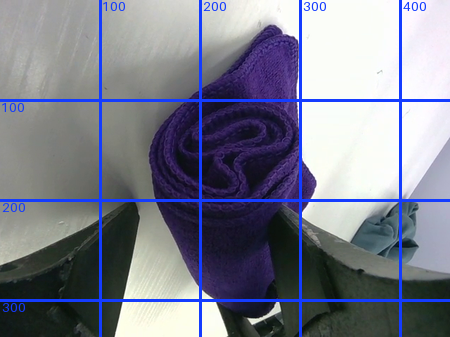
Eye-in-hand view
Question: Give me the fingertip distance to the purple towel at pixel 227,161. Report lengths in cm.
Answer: Around 3.4cm, I'd say.

